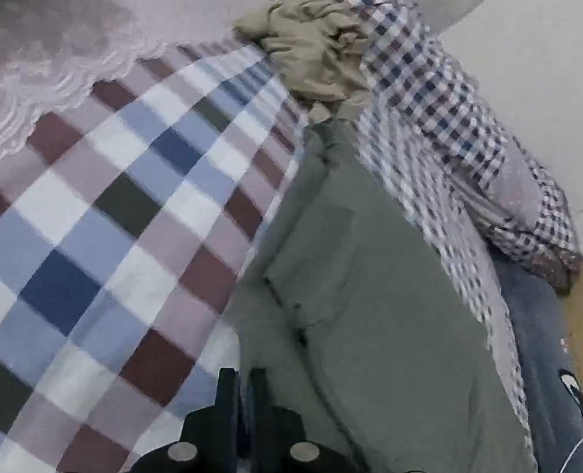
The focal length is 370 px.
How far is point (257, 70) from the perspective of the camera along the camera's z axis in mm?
358

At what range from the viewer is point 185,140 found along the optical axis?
0.627 feet

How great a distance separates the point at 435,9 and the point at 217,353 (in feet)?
4.583

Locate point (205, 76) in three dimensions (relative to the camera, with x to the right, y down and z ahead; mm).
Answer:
(-57, -116, 239)

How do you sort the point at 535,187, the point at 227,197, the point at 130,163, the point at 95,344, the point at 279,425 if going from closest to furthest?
1. the point at 279,425
2. the point at 95,344
3. the point at 130,163
4. the point at 227,197
5. the point at 535,187

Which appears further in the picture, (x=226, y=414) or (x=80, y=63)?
(x=80, y=63)

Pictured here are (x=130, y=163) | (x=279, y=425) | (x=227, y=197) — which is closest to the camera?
(x=279, y=425)

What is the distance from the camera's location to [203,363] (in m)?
0.145

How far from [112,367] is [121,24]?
0.220 m

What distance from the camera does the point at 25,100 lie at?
0.127m

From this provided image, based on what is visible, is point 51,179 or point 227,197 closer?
point 51,179

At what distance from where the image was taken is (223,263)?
0.172 m

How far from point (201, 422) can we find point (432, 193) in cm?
69.0

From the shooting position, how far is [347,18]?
1.625 ft

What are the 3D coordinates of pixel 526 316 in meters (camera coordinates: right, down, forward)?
(0.781, 0.226, 0.996)

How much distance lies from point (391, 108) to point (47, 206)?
2.784 ft

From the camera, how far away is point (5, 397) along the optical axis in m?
0.089

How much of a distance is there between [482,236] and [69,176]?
4.041 feet

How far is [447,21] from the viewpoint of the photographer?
3.559ft

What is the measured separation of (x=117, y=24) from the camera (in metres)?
0.199

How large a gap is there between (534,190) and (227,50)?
106.9 cm

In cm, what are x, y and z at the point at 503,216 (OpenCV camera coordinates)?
(66.6, -8.2, 100.6)
